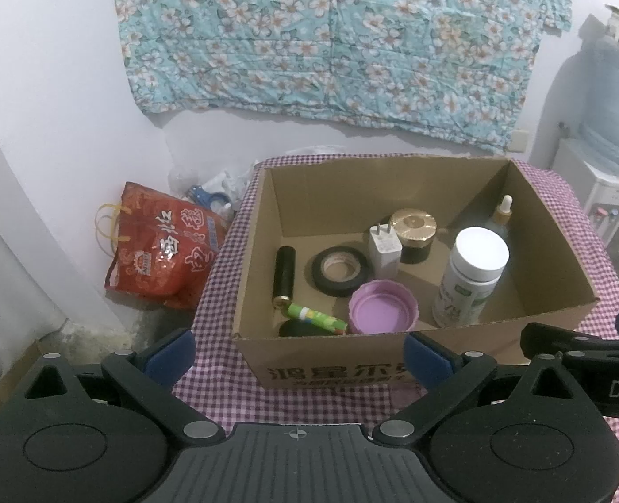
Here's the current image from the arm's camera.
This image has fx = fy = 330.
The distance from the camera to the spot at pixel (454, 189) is 374 mm.
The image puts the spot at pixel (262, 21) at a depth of 727 mm.
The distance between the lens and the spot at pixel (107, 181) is 765 mm.
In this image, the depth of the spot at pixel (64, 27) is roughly 501 mm.
